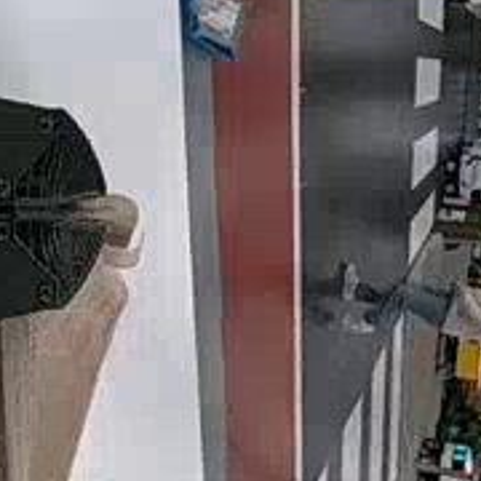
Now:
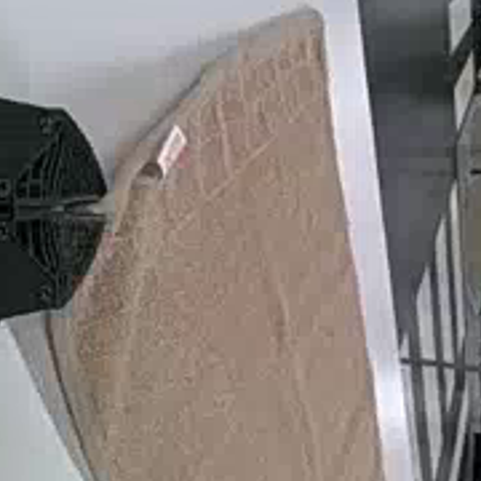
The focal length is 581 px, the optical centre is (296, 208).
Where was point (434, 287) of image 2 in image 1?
[366, 421]
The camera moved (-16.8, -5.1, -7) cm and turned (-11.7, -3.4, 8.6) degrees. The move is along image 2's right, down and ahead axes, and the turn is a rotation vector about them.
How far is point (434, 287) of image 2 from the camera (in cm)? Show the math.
In image 1: (366, 421)
Lens distortion: small
Without the rotation = (366, 421) rotated by (11.7, 3.4, -8.6) degrees = (418, 281)
Shift in x = 418 − 434 = -16 px
Pixels from centre = 418 − 296 = 122 px
Depth = (focal length × move right − pixels from centre × move ahead) / shift = (581 × (-16.8) − 122 × (-7)) / (-16) = (-9760.8 − (-854)) / (-16) = -8906.8 / (-16) = 556.7 cm
